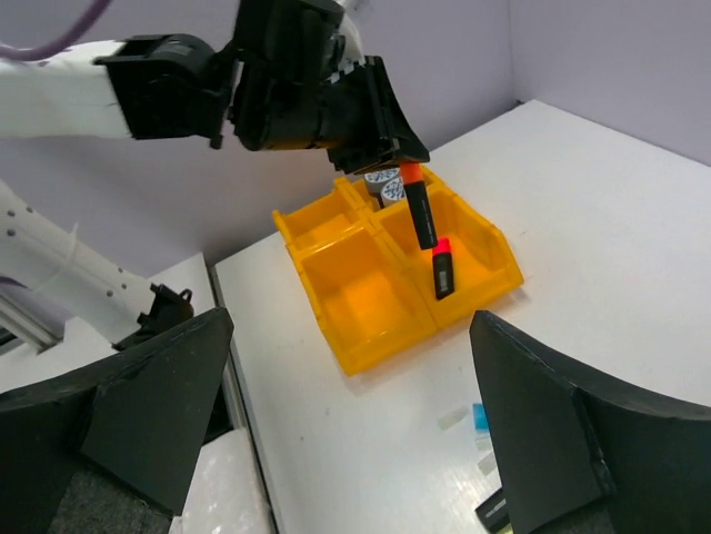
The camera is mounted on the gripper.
Does the marker at (x=416, y=189) lie on the left-hand or right-hand side of the gripper? right
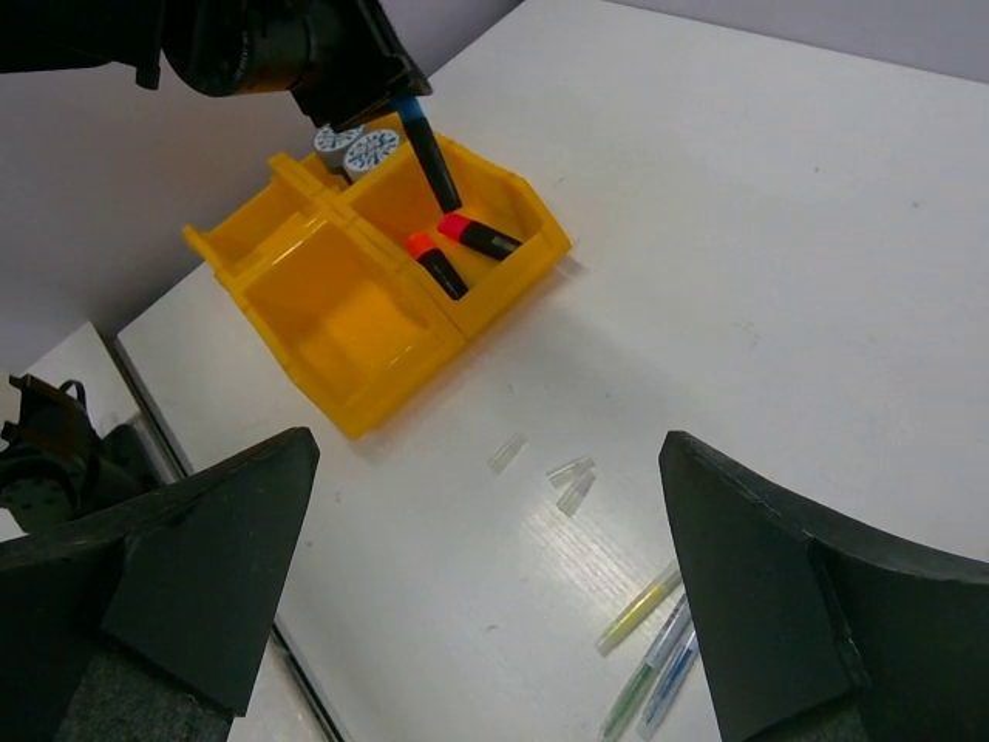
Does the marker at (x=475, y=235) lie on the left-hand or right-hand side of the gripper? left
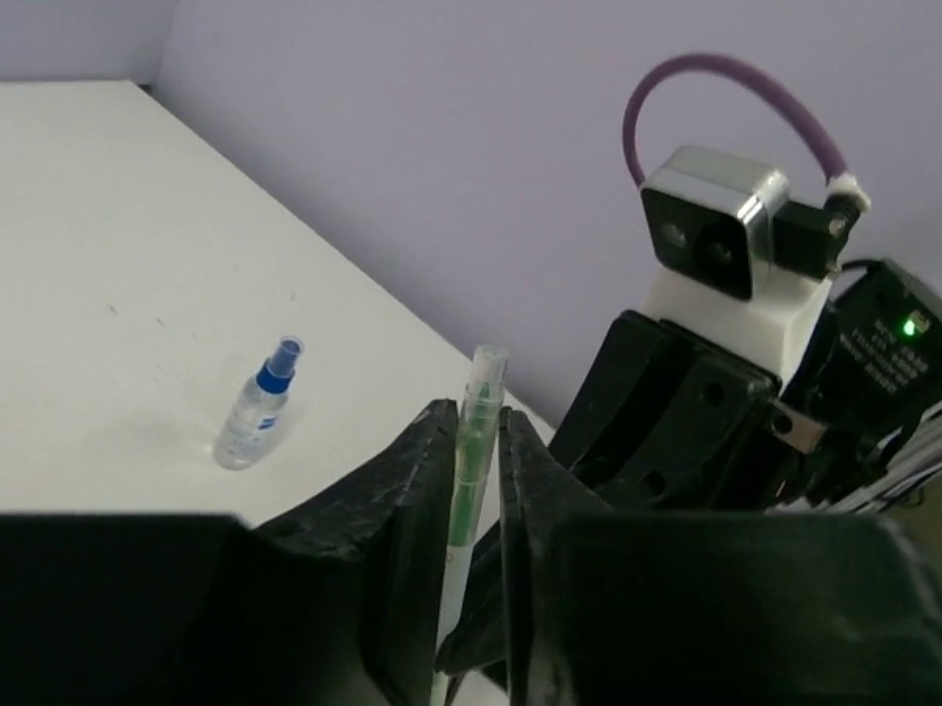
Does the small bottle lie on the left-hand or right-hand side of the gripper? left
